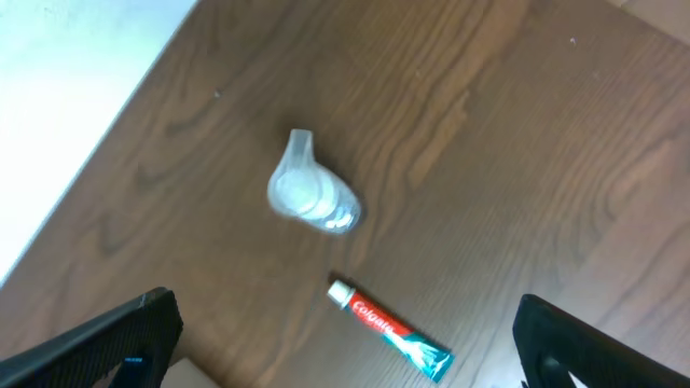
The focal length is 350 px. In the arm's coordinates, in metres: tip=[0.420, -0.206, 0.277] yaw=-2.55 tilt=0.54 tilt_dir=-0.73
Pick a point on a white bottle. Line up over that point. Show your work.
White bottle: pixel (313, 197)
Spot straight below the gripper: (382, 249)
Error right in the image ≈ -0.041 m
Error up in the image ≈ 0.045 m
Image right, in the arm's axes = (cos(yaw), sin(yaw)) = (cos(-2.55), sin(-2.55)) = (-0.830, -0.558)
Image up, in the arm's axes = (-sin(yaw), cos(yaw)) = (0.558, -0.830)
Move = error right × image right + error up × image up = -0.041 × (-0.830, -0.558) + 0.045 × (0.558, -0.830) = (0.059, -0.014) m
New position = tip + move = (0.420, -0.206) + (0.059, -0.014) = (0.479, -0.220) m
Length of the move = √(0.059² + (-0.014)²) = 0.061 m
Lined up before moving (within 0.02 m)? 0.061 ≥ 0.02, so no
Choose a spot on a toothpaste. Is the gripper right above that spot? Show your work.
Toothpaste: pixel (429, 356)
Spot straight below the gripper: (382, 249)
Error right in the image ≈ 0.048 m
Error up in the image ≈ -0.107 m
Image right, in the arm's axes = (cos(yaw), sin(yaw)) = (cos(-2.55), sin(-2.55)) = (-0.830, -0.558)
Image up, in the arm's axes = (-sin(yaw), cos(yaw)) = (0.558, -0.830)
Move = error right × image right + error up × image up = 0.048 × (-0.830, -0.558) + (-0.107) × (0.558, -0.830) = (-0.100, 0.062) m
New position = tip + move = (0.420, -0.206) + (-0.100, 0.062) = (0.320, -0.144) m
Length of the move = √((-0.100)² + 0.062²) = 0.118 m
Lined up (within 0.02 m)? 0.118 ≥ 0.02, so no
